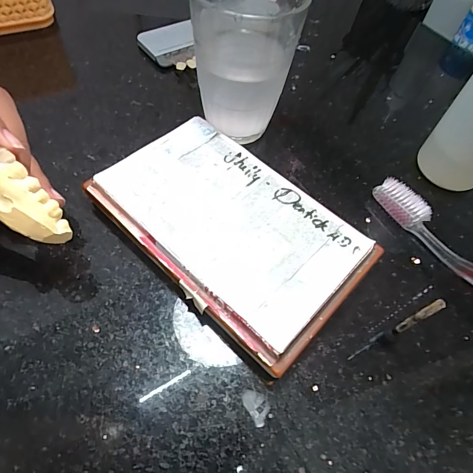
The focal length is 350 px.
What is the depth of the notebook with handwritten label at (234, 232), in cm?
20.3
